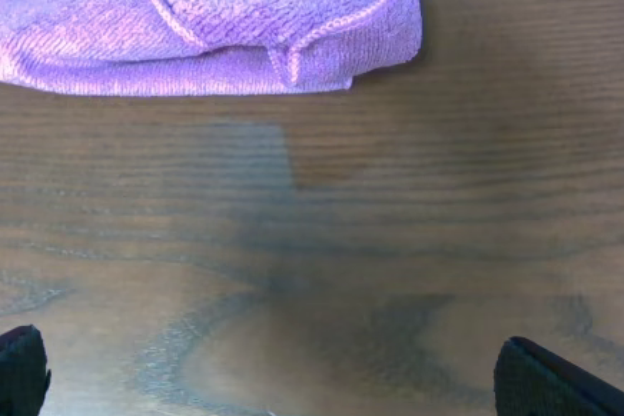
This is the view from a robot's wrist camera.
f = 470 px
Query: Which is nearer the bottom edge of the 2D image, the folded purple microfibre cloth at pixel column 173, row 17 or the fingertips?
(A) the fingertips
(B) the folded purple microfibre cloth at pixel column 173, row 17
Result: (A)
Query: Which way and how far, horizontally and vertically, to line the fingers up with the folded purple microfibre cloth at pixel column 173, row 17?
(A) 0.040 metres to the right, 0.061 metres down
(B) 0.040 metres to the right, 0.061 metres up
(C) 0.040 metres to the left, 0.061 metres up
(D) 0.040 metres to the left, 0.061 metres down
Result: (C)
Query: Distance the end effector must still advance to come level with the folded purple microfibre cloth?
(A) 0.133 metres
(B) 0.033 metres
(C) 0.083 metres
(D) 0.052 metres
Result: (A)
